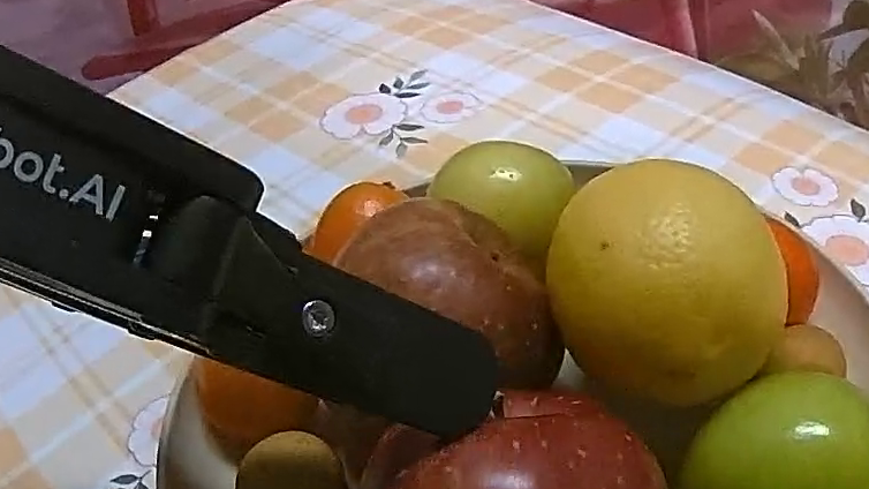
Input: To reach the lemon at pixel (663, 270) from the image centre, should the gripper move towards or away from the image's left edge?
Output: Away from.
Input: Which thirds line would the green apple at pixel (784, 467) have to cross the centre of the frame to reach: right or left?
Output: Left.
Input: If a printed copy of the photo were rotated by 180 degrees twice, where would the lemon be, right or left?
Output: Right.
